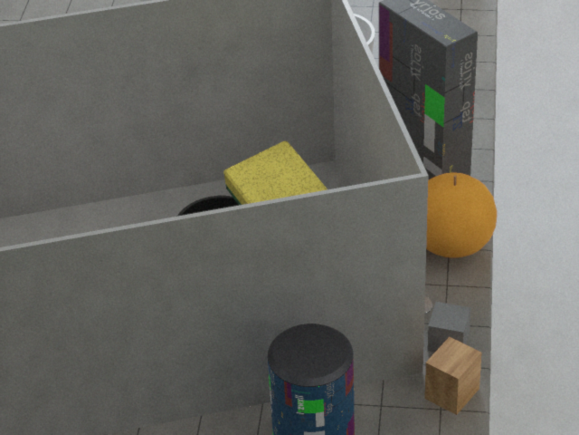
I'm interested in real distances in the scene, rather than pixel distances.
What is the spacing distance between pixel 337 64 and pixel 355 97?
0.069 m

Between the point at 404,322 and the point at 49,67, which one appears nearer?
the point at 404,322

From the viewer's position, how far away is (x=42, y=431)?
1259mm

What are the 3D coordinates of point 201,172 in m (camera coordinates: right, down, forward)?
(-0.087, -0.044, 1.504)

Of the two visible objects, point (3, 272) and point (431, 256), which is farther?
point (431, 256)

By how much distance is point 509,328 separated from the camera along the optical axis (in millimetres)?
2524

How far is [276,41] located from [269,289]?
30.6 cm

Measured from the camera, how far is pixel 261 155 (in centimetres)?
135.2

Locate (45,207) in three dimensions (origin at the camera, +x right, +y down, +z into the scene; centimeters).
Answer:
(-23.7, -1.0, 148.8)

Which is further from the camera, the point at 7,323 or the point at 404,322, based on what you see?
the point at 404,322

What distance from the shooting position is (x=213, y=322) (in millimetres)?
1221

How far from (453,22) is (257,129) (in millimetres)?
225

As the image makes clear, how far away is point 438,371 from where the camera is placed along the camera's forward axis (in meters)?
1.260

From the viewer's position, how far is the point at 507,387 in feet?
7.964

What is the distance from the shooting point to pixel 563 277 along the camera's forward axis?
2610 millimetres

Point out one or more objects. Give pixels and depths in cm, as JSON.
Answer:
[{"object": "box", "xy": [431, 80], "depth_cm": 139.8}]

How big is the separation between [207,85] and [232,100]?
1.24 inches

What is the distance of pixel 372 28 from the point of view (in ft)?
4.989
